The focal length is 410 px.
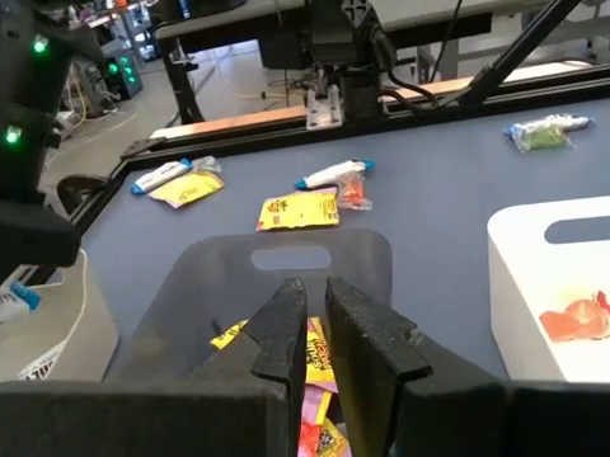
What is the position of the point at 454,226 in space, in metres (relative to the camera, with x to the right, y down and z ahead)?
(0.135, -0.002, 0.384)

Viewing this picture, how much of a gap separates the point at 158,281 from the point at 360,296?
335 millimetres

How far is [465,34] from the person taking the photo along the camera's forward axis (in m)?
0.909

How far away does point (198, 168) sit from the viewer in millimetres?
565

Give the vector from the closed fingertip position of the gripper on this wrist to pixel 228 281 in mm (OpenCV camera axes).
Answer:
(-59, 18, 186)

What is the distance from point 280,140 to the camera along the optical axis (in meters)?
0.595

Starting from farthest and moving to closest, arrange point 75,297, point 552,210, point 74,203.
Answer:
point 74,203 > point 75,297 > point 552,210

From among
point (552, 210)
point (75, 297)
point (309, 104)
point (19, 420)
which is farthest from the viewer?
point (309, 104)

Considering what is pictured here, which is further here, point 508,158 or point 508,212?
point 508,158

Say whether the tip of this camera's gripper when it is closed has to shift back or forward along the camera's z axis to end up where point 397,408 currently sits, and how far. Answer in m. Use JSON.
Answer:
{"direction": "back", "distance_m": 0.048}

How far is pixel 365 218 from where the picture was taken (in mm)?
416

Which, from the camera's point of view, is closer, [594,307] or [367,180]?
[594,307]

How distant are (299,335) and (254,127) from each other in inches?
23.59

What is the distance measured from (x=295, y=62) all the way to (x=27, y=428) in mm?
3876

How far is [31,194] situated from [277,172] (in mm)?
316

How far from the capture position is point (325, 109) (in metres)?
0.629

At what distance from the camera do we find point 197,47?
0.943 m

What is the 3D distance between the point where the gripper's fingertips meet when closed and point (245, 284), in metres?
0.193

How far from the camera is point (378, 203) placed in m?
0.434

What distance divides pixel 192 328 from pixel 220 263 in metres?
0.049

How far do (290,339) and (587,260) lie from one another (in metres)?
0.264

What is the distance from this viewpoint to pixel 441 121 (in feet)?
1.877

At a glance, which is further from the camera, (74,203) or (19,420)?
(74,203)

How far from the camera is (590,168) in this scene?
42.4 centimetres

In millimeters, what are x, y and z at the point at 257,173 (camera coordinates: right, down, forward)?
(-64, -73, 541)

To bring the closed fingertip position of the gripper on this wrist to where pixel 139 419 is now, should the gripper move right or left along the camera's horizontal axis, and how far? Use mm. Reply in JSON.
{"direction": "left", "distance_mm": 17}

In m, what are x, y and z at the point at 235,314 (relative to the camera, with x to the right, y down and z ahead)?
(-0.051, 0.063, 0.300)
